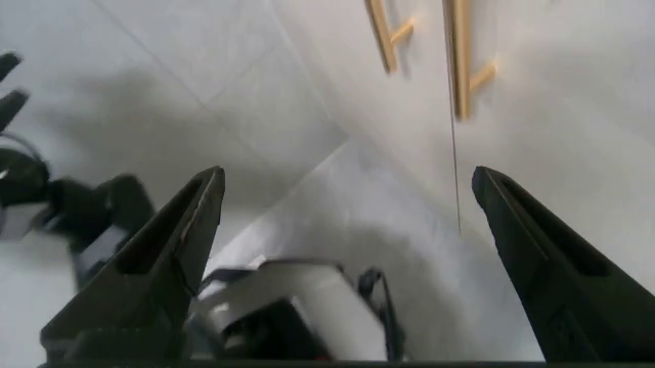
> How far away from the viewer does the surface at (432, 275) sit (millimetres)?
754 millimetres.
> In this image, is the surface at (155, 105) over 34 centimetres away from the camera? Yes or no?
Yes.
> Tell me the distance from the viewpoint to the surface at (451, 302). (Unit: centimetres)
71.1 centimetres.
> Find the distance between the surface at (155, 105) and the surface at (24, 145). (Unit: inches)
8.6 inches.
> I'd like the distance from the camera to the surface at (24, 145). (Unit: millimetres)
554 millimetres.
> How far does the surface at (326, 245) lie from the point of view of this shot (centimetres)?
91.7 centimetres.
